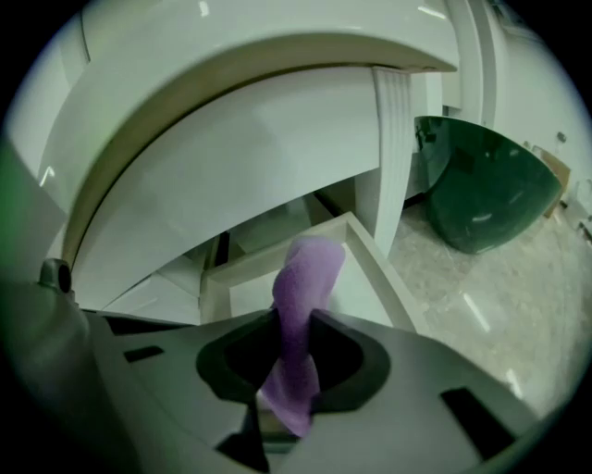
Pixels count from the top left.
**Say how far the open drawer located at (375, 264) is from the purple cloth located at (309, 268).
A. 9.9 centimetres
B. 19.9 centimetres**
A

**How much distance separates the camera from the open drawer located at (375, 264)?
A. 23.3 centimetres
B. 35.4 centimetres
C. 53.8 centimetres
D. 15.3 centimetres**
D

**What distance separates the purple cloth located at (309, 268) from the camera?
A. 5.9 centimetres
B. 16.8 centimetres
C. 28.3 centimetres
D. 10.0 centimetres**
D

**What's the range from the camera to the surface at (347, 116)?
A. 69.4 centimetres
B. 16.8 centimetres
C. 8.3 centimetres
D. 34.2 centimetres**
C

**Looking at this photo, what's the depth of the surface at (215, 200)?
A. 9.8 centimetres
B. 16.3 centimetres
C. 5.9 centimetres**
A

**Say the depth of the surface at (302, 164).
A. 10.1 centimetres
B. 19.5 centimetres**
A

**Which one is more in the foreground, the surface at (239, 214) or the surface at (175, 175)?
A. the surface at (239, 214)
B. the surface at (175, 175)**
B

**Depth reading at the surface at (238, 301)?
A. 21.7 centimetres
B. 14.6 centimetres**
A

